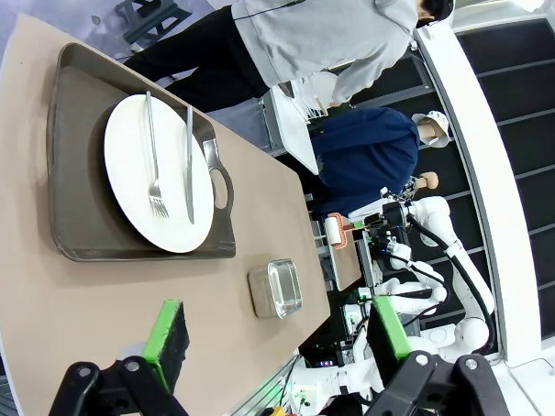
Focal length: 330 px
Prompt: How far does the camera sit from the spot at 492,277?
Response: Roughly 352.0 centimeters from the viewpoint.

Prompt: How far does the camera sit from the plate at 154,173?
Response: Roughly 47.3 centimeters from the viewpoint.

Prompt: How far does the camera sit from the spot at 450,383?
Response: Roughly 8.6 centimeters from the viewpoint.

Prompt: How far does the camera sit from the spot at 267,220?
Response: Roughly 89.5 centimeters from the viewpoint.

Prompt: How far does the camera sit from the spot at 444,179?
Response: Roughly 379.5 centimeters from the viewpoint.

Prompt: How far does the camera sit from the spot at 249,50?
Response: Roughly 101.3 centimeters from the viewpoint.

